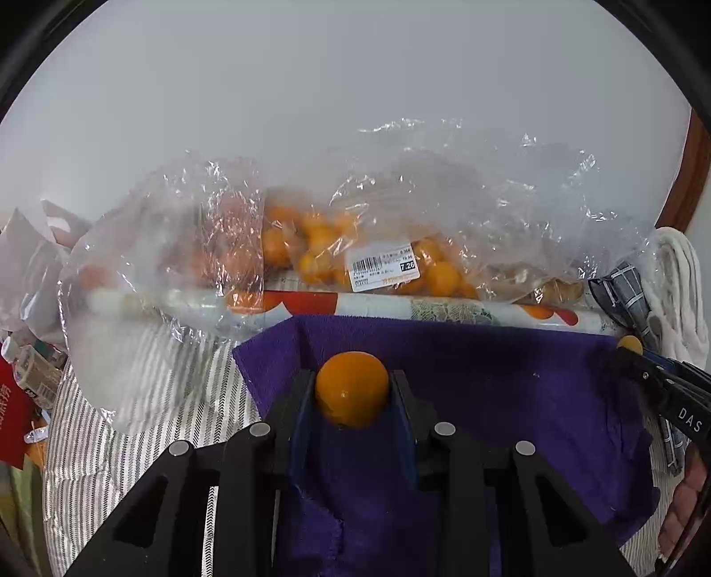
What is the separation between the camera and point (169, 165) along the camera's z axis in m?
0.17

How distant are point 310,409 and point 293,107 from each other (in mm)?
248

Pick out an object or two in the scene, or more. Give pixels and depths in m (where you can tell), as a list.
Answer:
- purple cloth [511, 377]: 0.184 m
- red packet [18, 395]
- small orange fruit [351, 386]: 0.101 m

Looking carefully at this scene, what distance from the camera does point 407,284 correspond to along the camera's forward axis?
0.21 meters

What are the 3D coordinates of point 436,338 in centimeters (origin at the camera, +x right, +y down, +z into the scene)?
(5.7, 2.0, 17.5)

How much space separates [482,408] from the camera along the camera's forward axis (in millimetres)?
168

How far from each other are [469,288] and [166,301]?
9.50 inches

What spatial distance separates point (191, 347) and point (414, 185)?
8.90 inches

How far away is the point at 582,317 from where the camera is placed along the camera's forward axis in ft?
0.68

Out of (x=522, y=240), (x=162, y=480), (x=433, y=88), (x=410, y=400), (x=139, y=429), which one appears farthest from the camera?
(x=522, y=240)

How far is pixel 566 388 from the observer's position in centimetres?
17.8

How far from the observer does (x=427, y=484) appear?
0.06m

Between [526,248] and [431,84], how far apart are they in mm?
181

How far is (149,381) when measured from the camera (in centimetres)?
16.1

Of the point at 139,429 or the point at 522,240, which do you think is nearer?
the point at 139,429

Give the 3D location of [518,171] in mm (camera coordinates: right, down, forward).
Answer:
(154, -126, 194)

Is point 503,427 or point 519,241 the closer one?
point 503,427

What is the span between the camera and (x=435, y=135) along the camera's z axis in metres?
0.20
